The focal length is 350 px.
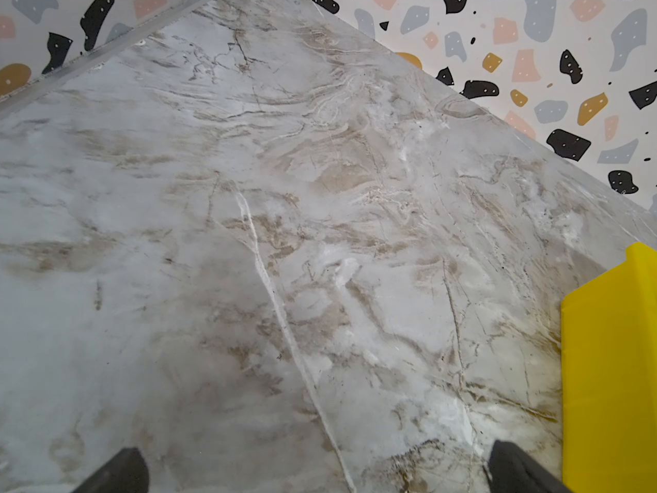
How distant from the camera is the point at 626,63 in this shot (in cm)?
44.8

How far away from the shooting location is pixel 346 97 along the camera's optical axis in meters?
0.39

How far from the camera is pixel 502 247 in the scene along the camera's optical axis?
345 millimetres

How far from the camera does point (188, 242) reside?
230 millimetres

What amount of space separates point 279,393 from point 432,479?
0.341 ft

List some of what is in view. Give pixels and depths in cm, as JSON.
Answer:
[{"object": "bin", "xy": [624, 373], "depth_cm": 22.9}]

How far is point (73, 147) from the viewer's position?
238 millimetres

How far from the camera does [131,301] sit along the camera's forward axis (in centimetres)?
19.7

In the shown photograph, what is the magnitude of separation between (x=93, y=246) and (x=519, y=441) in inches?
11.89

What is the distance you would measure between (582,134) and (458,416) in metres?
0.46

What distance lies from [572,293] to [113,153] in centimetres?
39.5

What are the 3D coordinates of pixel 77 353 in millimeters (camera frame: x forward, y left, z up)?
(173, 130, -52)

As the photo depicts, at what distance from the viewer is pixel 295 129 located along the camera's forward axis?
0.33m

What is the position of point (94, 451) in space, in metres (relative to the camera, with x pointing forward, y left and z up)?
(0.155, 0.109, -0.090)

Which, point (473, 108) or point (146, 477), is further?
point (473, 108)

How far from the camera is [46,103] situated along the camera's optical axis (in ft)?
0.82

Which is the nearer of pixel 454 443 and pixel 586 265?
pixel 454 443

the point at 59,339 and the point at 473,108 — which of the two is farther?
the point at 473,108
